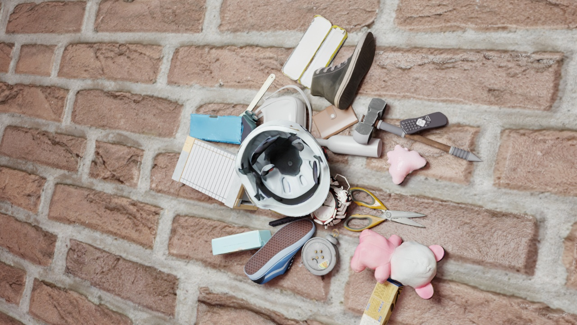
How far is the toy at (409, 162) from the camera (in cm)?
110.0
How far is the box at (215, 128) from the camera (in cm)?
137.0
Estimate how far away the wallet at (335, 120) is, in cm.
122.1
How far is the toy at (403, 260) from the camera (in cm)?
104.1
